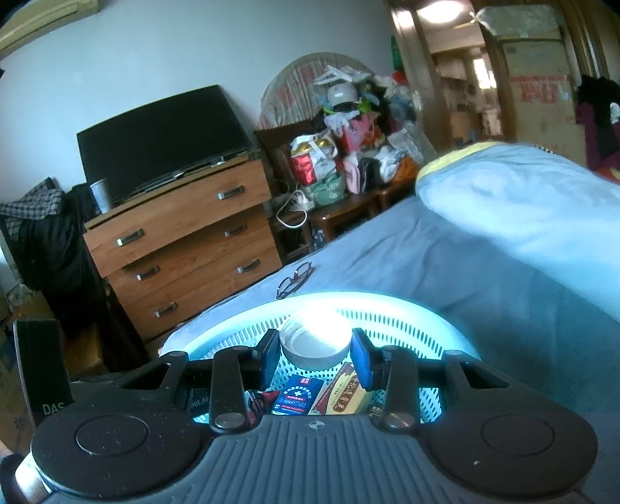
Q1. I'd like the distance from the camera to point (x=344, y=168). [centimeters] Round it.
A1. 178

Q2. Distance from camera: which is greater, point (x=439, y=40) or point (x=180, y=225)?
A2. point (x=439, y=40)

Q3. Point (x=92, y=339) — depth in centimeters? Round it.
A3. 97

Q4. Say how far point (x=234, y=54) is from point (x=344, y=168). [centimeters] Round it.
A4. 112

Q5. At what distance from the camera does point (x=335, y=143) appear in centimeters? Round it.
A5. 169

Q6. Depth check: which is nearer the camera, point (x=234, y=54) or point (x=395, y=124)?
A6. point (x=234, y=54)

